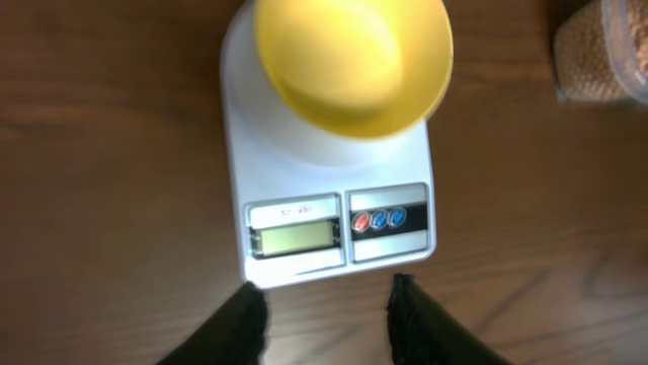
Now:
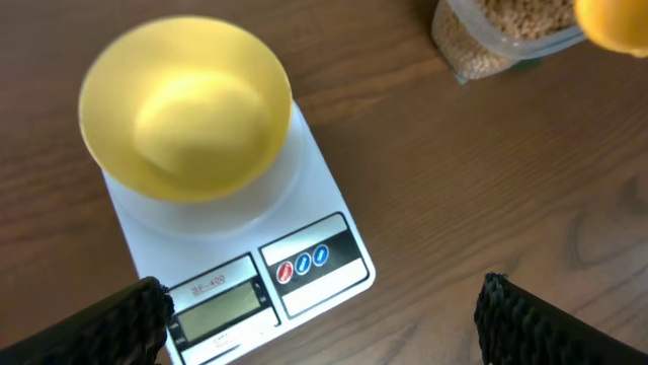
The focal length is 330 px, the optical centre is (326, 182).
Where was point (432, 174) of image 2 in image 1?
[505, 176]
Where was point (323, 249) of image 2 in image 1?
[400, 212]
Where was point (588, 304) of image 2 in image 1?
[584, 328]
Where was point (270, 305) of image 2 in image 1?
[342, 246]
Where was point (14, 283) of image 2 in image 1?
[110, 147]
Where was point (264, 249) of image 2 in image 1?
[353, 195]
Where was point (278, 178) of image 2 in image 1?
hidden
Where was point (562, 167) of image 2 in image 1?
[611, 208]
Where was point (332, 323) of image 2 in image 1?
[381, 277]
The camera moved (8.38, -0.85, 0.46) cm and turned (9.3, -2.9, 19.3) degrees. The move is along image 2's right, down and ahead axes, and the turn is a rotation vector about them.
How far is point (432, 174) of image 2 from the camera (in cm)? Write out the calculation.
In image 1: (505, 176)
Lens distortion: small
Without the rotation = (505, 176) rotated by (-9.3, 2.9, -19.3) degrees = (523, 166)
Shift in x = 523 - 432 = 91 px
Pixels from centre = 523 - 326 = 197 px
Depth = (focal length * move right - pixels from centre * move ahead) / shift = (330 * 8.38 - 197 * 0.46) / 91 = (2765.4 - 90.62) / 91 = 2674.78 / 91 = 29.4 cm
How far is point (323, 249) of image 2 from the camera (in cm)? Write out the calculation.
In image 1: (400, 212)
Lens distortion: small
Without the rotation = (400, 212) rotated by (-9.3, 2.9, -19.3) degrees = (434, 237)
Shift in x = 434 - 323 = 111 px
Pixels from centre = 434 - 326 = 108 px
Depth = (focal length * move right - pixels from centre * move ahead) / shift = (330 * 8.38 - 108 * 0.46) / 111 = (2765.4 - 49.68) / 111 = 2715.72 / 111 = 24.5 cm
